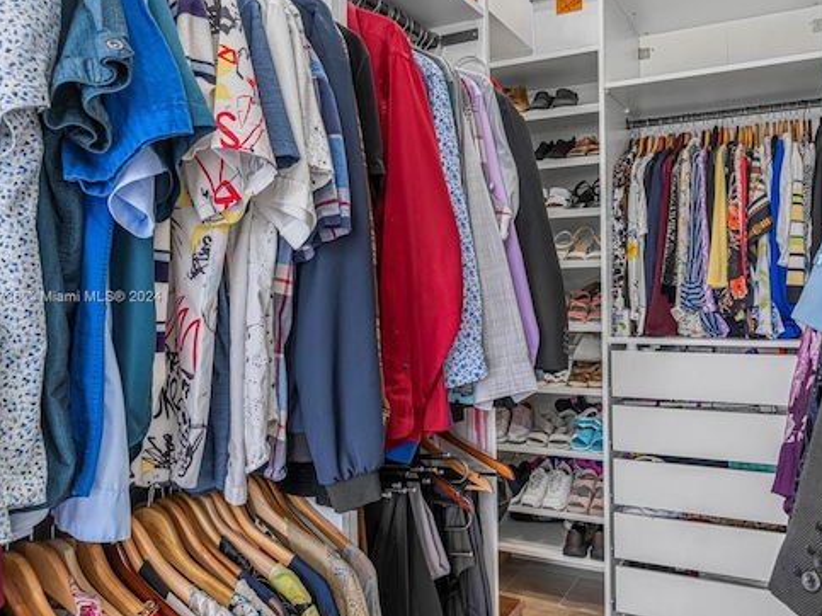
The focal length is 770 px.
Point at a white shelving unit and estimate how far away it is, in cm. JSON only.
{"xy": [572, 273], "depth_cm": 329.4}
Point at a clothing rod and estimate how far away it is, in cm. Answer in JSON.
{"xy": [729, 113], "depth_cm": 273.2}
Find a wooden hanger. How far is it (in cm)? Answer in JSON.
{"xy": [92, 591], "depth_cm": 113.3}
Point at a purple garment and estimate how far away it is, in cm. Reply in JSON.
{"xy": [810, 334], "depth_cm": 130.1}
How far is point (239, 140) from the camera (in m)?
1.05
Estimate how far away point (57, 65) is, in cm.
90.1
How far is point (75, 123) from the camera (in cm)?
90.7
